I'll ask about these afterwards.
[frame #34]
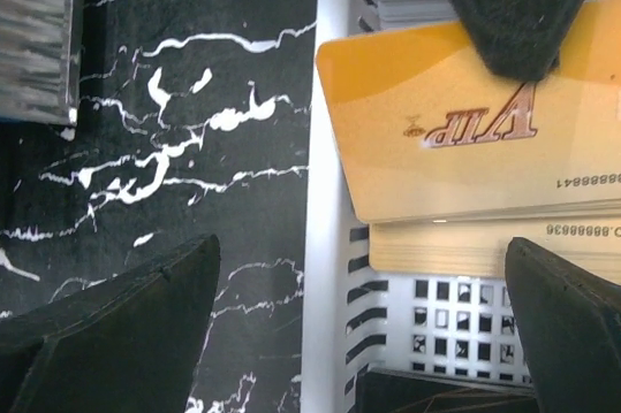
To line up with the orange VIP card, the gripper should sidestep right.
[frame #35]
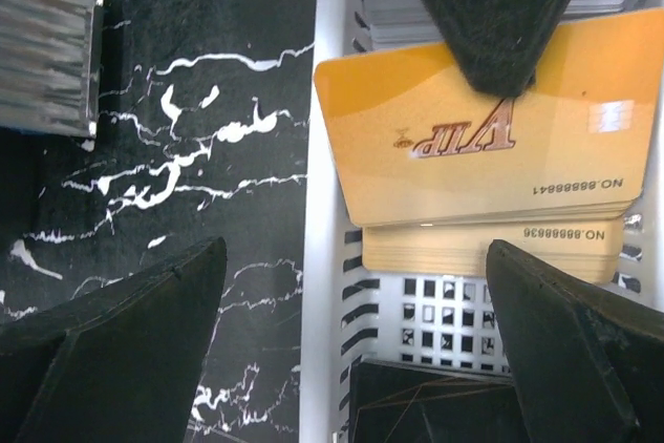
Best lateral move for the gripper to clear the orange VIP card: left.
